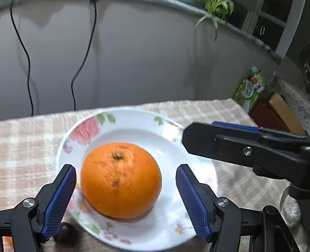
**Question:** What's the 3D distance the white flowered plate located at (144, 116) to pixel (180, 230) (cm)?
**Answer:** ~15.4 cm

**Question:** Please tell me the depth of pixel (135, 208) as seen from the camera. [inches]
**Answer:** ~5.2 in

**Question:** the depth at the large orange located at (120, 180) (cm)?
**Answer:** ~12.8 cm

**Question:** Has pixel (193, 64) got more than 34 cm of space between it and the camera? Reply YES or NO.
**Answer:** YES

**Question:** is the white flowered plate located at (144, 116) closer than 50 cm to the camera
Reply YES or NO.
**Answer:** YES

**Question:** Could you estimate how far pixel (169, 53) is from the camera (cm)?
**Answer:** ~48.5 cm

